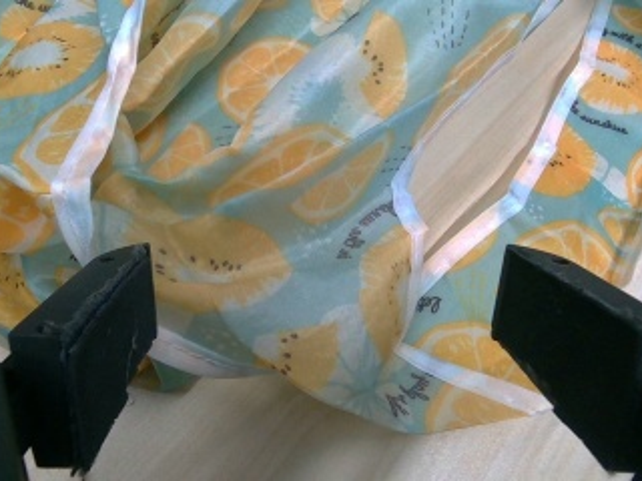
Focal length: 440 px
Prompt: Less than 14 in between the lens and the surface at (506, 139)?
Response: yes

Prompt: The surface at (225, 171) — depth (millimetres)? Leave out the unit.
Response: 118

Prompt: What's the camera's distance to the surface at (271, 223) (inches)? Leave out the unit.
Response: 4.8

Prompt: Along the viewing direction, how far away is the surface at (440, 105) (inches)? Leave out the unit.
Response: 5.4

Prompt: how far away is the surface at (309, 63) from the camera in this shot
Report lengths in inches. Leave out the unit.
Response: 5.0

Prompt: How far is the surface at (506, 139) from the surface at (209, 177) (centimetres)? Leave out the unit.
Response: 13.1

